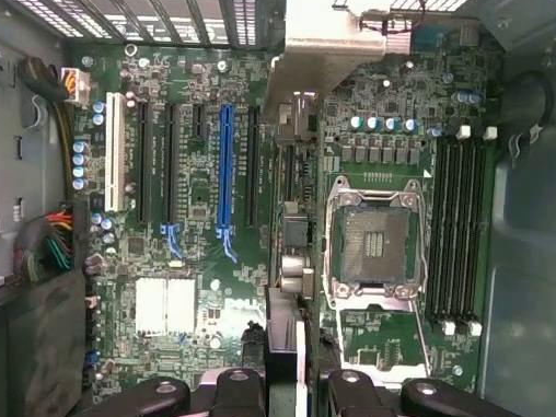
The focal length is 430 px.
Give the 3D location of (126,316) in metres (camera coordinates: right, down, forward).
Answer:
(-0.118, 0.084, 0.331)

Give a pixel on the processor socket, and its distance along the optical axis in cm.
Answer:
(373, 239), 33.3 cm

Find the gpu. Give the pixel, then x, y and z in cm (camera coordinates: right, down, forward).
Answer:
(287, 342), at (0.3, 4.0, 12.8)

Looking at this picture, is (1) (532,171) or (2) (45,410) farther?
(1) (532,171)

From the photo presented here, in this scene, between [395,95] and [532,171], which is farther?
[395,95]

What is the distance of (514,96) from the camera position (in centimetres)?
31.2

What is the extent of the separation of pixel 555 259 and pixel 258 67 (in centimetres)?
23.7

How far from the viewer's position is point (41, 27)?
27.9 centimetres

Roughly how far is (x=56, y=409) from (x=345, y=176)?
0.832 ft

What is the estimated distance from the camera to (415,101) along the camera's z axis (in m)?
0.329

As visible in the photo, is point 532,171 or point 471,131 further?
point 471,131

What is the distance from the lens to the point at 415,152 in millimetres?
325

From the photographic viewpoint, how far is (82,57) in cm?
31.5

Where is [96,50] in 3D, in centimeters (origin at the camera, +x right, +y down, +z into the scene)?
(-13.5, -11.7, 31.5)

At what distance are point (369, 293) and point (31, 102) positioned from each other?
0.273 metres

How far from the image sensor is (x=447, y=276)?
0.336 m

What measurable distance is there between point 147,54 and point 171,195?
0.350 ft

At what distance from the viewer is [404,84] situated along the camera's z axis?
1.076 ft

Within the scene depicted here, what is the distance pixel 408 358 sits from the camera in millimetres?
344
